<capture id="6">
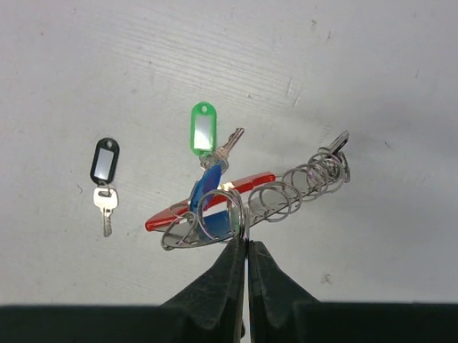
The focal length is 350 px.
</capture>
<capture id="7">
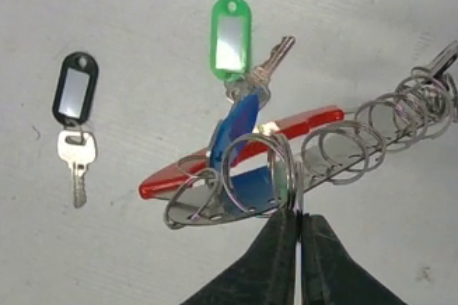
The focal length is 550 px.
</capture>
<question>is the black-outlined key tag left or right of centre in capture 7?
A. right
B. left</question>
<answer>B. left</answer>
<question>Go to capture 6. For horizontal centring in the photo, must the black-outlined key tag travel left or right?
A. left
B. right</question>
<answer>B. right</answer>
